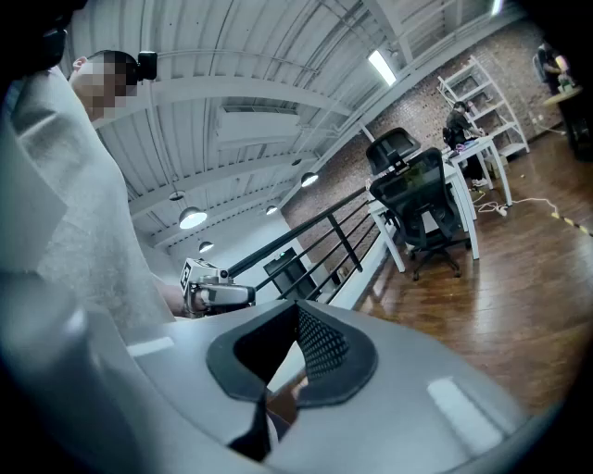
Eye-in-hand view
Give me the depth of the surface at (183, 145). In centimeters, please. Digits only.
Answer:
161
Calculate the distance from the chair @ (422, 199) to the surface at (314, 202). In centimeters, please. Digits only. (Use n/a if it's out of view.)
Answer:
500
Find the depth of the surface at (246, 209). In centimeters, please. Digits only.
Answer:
614
